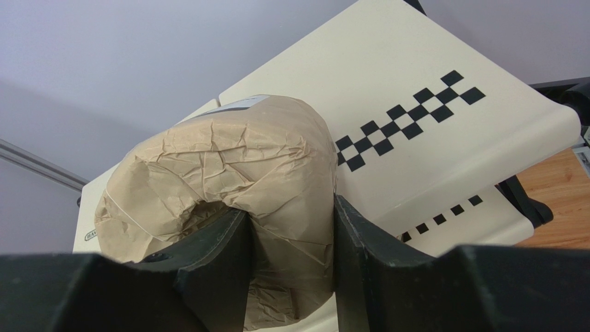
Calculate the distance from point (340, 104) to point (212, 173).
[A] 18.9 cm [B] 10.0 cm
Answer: [A] 18.9 cm
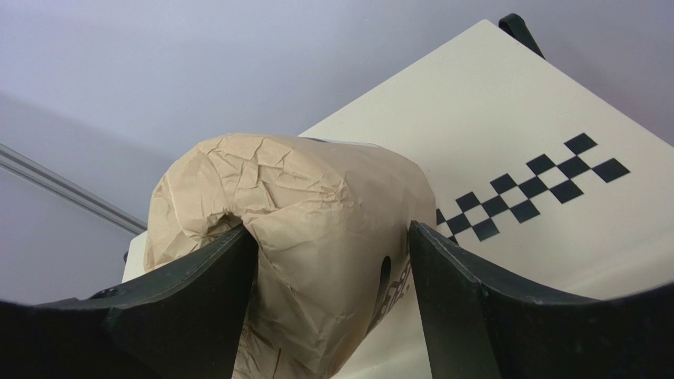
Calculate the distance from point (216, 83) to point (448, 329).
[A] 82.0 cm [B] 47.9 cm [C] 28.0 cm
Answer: [B] 47.9 cm
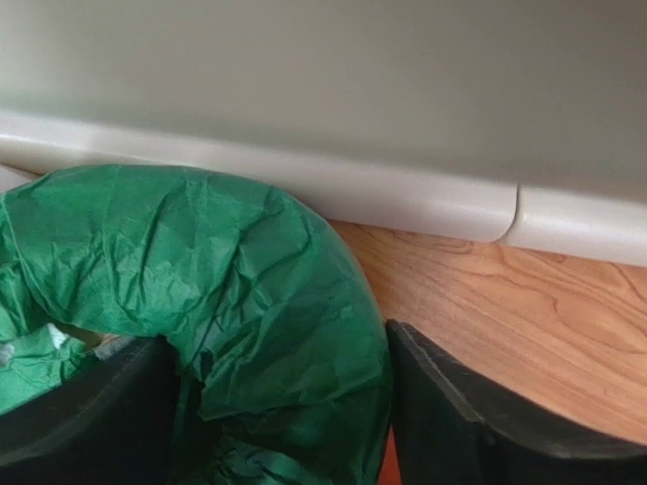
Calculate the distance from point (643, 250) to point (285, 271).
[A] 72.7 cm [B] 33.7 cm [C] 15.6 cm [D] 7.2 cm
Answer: [C] 15.6 cm
